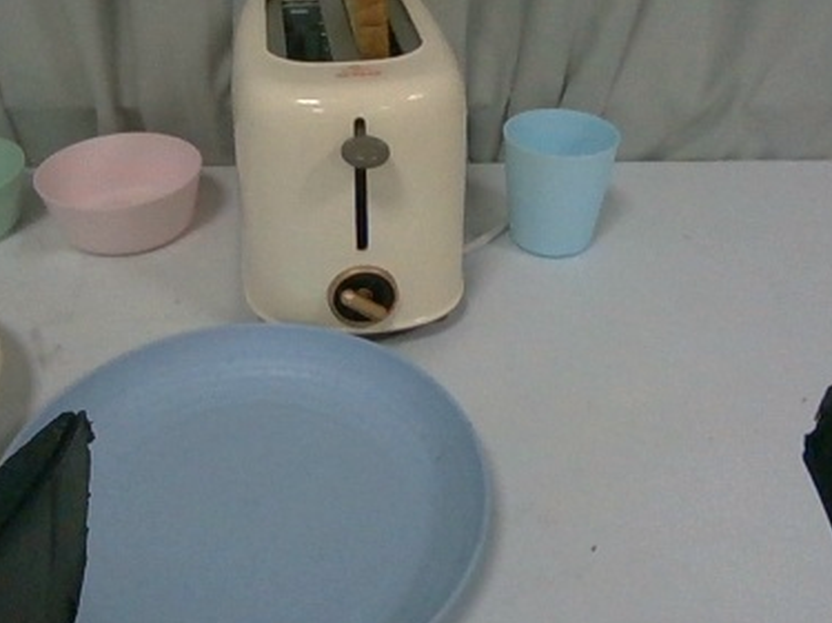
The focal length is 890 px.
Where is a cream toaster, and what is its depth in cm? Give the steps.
Pixel: (349, 143)
Opposite edges: (236, 156), (464, 156)
Apparent span = 464 - 236 = 228 px
Actual span ≈ 12.7 cm
Distance = focal length · actual span / apparent span = 890 · 12.7 / 228 = 49.6 cm
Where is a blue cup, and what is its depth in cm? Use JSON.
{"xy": [551, 158], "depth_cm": 57.5}
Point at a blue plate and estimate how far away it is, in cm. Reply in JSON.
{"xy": [289, 484], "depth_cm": 43.3}
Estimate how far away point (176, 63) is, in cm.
66.7
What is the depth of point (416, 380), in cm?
47.0
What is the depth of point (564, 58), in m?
0.666
